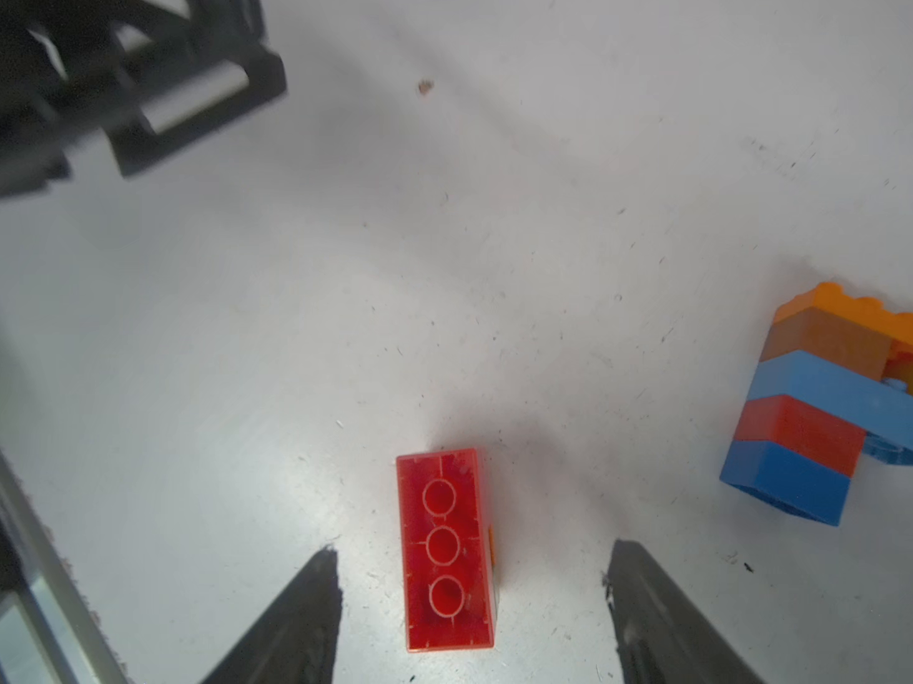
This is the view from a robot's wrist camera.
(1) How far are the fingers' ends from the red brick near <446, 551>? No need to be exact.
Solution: approx 6 centimeters
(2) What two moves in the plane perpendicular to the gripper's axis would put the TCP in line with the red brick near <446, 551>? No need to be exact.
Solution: left 1 centimeter, down 5 centimeters
